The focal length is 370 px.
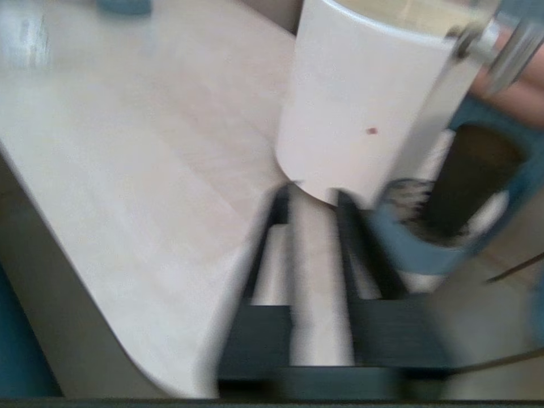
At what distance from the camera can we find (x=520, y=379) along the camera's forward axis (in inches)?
44.74

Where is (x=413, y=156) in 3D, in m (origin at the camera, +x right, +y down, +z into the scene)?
(0.174, -0.059, 0.447)

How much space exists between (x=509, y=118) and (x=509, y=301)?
721 millimetres

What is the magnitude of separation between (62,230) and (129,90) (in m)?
0.33

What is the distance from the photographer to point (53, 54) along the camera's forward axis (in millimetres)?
698

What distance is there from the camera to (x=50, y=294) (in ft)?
3.65

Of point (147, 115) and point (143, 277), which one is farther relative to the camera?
point (147, 115)

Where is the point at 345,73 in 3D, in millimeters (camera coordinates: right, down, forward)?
(76, -134, 377)

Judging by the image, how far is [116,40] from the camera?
2.561 ft

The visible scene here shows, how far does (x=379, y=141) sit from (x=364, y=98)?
53 millimetres

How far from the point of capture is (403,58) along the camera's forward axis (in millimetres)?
345

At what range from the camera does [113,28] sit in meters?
0.82

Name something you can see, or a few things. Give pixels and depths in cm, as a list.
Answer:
- cup (467, 181): 37.9 cm

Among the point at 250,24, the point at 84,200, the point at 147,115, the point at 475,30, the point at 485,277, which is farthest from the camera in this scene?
the point at 485,277

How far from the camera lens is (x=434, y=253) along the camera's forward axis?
418mm

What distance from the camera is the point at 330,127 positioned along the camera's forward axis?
0.42 m

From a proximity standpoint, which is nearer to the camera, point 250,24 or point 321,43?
point 321,43

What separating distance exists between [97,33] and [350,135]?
66.4 centimetres
